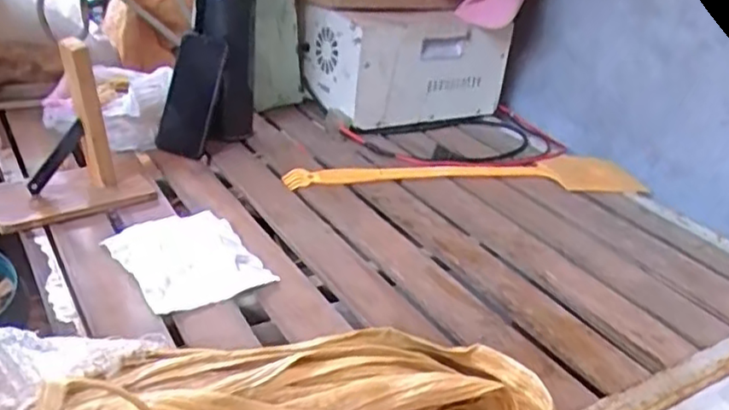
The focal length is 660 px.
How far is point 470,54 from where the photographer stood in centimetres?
108.1

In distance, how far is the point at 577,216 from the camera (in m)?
0.874

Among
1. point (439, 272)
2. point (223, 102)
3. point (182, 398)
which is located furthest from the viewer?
point (223, 102)

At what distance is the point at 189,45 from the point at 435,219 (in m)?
0.440

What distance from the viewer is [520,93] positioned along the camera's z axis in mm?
1213

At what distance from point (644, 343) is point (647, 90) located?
0.501 m

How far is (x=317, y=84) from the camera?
1086mm

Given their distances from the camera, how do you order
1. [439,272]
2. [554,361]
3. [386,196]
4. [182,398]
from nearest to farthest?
[182,398] < [554,361] < [439,272] < [386,196]

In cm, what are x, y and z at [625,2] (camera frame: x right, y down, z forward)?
(40.6, -31.4, 102.4)

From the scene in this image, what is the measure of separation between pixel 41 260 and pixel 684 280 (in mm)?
700

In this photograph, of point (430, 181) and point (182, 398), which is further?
point (430, 181)

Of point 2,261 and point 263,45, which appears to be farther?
point 263,45

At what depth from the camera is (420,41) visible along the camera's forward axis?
1.011m

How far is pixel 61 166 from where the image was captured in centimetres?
75.3

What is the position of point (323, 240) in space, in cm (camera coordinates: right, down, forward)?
(-4.8, 4.2, 77.2)

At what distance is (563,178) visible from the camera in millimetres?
973

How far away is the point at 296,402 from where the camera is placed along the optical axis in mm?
487

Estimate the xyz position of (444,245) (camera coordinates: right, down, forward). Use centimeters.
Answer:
(9.5, 4.8, 78.1)

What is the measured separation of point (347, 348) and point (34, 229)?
1.189 feet

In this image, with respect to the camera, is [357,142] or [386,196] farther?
[357,142]

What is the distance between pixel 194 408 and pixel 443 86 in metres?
0.738

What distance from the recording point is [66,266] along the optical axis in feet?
2.117

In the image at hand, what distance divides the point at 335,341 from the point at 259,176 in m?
0.408
